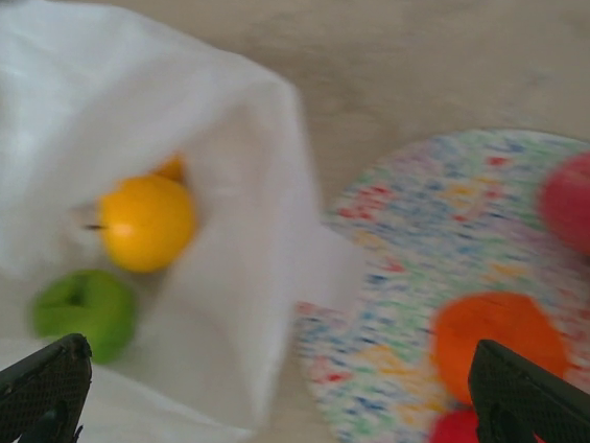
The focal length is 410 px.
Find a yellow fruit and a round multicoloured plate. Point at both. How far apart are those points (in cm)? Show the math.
Yellow fruit: pixel (146, 223), depth ~ 30.0 cm
Round multicoloured plate: pixel (435, 233), depth ~ 28.8 cm
Gap in the image plane ~ 20.7 cm
Depth gap = 30.0 - 28.8 = 1.2 cm
Total distance = sqrt(gap in the image plane**2 + depth gap**2) = sqrt(20.7**2 + 1.2**2) = 20.7 cm
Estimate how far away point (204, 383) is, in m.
0.300
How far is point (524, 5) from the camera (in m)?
0.349
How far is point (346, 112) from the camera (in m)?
0.362
